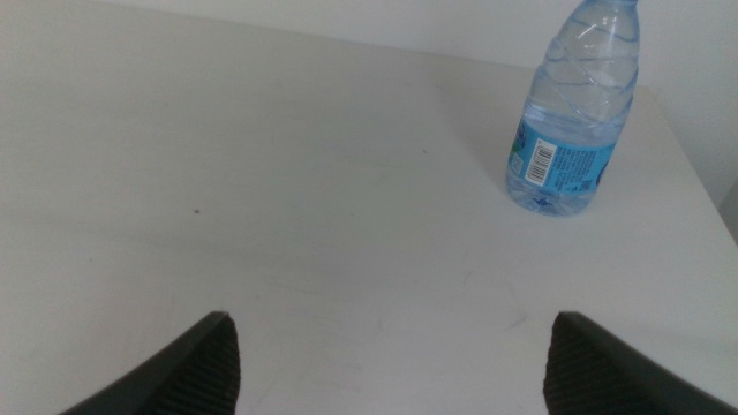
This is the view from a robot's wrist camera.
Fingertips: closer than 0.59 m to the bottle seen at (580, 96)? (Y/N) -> Y.
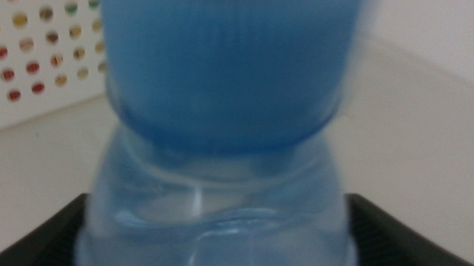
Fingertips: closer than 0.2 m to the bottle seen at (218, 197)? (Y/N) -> Y.
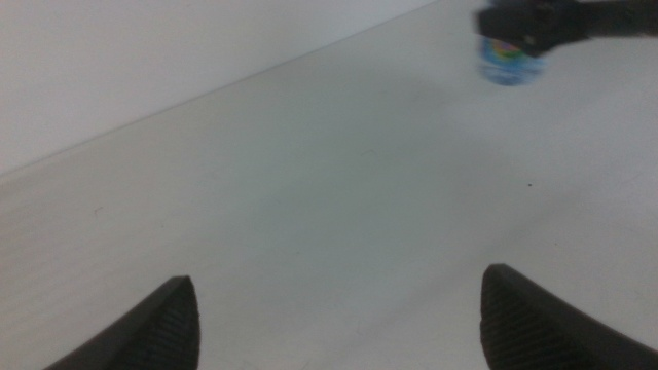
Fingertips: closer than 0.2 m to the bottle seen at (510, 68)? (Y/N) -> N.
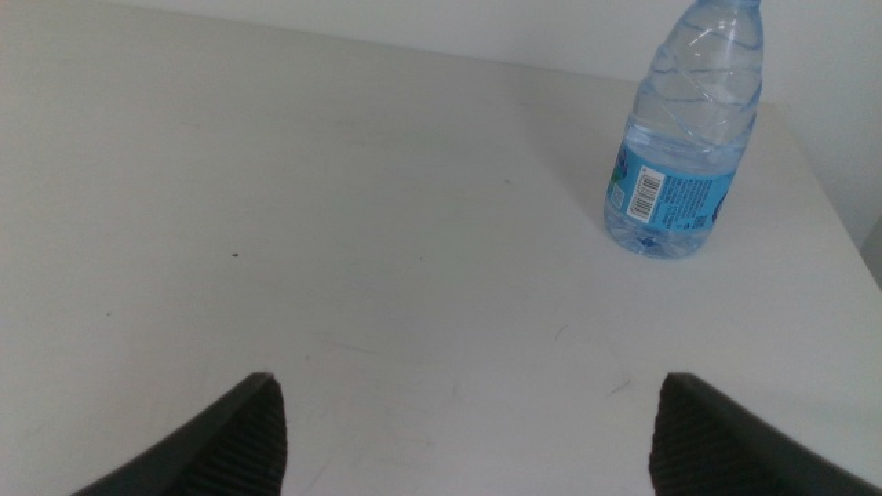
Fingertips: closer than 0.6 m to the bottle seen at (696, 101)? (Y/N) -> Y.
